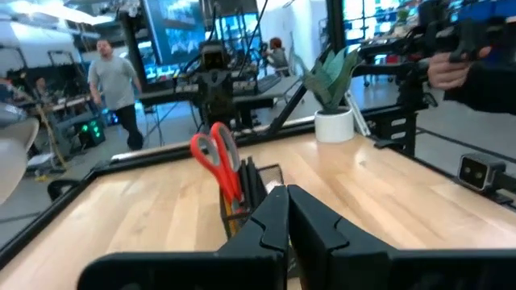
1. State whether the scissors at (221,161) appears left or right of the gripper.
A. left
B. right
A. left
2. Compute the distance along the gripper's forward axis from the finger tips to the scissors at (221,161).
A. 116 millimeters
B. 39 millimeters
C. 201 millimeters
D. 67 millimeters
C. 201 millimeters
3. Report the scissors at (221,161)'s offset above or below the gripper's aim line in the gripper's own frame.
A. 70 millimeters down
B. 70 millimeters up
A. 70 millimeters down
